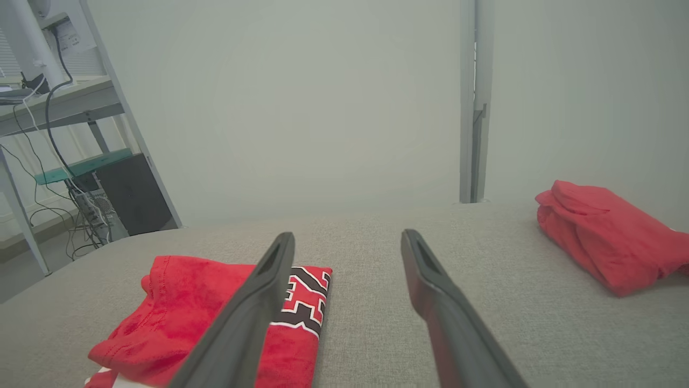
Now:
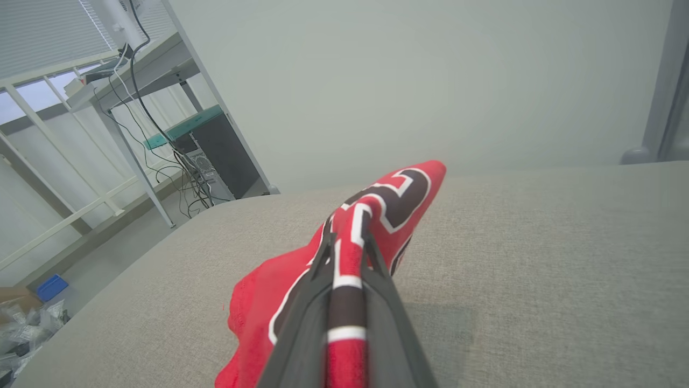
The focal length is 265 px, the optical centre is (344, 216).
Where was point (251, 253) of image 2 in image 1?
hidden
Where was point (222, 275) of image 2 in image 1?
hidden
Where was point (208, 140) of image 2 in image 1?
[112, 181]
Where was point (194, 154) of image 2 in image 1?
[93, 194]
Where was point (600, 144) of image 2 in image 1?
[436, 199]
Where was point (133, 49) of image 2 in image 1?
[51, 85]
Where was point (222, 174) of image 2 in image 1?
[122, 218]
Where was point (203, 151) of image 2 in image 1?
[104, 191]
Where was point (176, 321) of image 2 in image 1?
[96, 316]
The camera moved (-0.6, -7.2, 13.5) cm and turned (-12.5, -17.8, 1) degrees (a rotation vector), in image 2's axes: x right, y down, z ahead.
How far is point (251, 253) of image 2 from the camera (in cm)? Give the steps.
Match in image 1: hidden, so can't triangulate
Depth ≈ 36.9 cm
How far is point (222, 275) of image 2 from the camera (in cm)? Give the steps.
Match in image 1: hidden, so can't triangulate
Depth ≈ 34.8 cm
